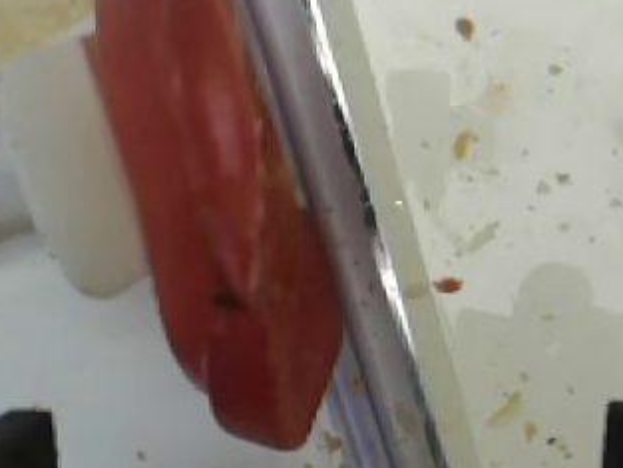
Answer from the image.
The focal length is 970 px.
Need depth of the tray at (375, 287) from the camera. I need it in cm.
21.0
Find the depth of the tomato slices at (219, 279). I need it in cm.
14.9
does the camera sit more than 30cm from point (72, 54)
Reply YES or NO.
NO
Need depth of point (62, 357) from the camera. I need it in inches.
8.4
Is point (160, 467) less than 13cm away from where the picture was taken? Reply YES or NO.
NO
